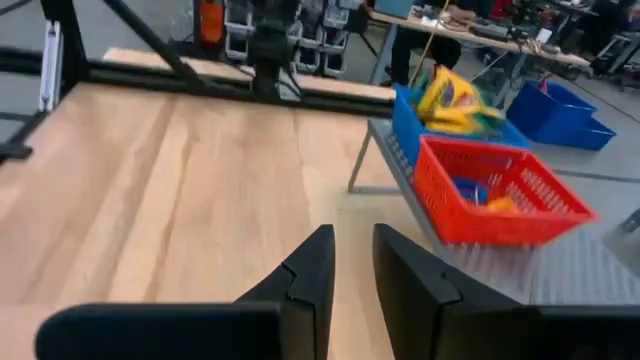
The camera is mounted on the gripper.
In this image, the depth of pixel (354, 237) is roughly 48 cm.
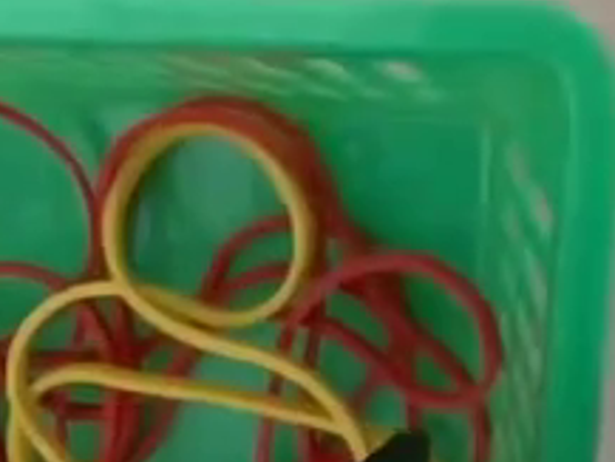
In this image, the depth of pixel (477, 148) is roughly 12 cm.
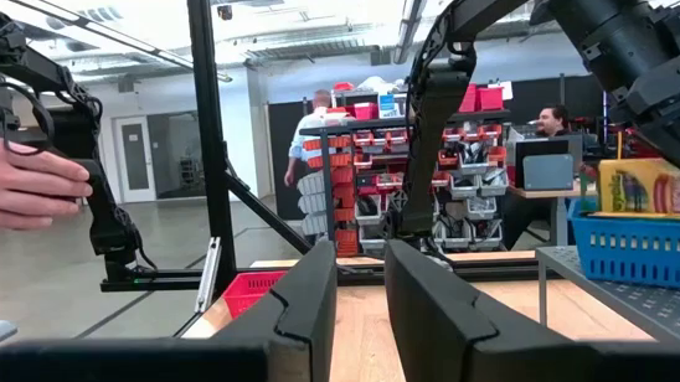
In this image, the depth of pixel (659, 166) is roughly 40 cm.
